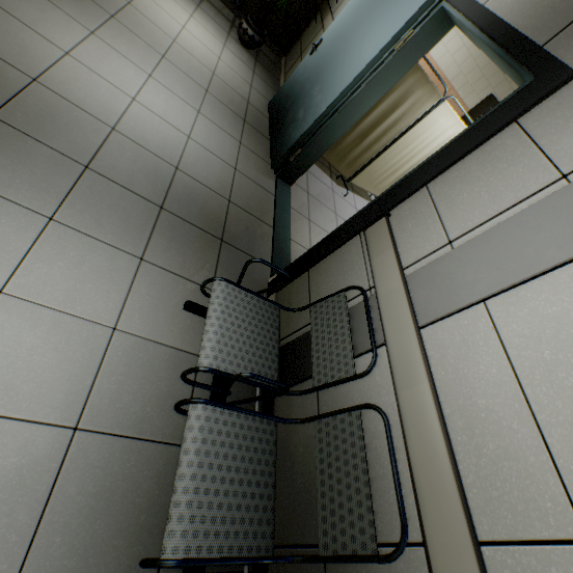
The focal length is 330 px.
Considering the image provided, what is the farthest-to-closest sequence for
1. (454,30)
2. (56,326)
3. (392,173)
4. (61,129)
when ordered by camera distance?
1. (454,30)
2. (392,173)
3. (61,129)
4. (56,326)

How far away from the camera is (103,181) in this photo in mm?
2196

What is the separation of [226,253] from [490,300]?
6.16 ft

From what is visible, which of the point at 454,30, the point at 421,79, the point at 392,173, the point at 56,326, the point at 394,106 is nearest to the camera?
the point at 56,326

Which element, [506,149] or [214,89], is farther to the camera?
[214,89]

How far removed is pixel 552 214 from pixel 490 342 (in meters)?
0.54

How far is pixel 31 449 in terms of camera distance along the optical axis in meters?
1.38

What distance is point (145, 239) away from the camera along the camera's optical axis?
2.20m

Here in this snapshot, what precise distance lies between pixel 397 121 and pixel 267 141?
167 cm

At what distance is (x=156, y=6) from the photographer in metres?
3.78

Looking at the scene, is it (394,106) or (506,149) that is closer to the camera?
(506,149)

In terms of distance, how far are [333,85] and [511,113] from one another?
2107mm

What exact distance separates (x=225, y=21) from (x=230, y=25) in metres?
0.09

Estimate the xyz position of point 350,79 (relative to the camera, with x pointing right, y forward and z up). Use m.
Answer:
(0.59, 2.98, 1.92)

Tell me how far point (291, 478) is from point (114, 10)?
4282 mm

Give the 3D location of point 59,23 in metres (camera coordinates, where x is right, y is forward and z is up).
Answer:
(-1.78, 2.62, 2.08)

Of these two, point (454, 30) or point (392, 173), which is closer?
point (392, 173)

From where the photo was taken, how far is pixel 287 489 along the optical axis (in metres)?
1.75

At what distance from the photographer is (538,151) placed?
1386 mm

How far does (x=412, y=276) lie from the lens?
1623 mm

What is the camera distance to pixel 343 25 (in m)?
3.49

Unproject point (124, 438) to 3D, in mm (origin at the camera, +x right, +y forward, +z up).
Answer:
(-755, 1606, -706)

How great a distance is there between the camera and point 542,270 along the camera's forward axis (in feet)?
3.84
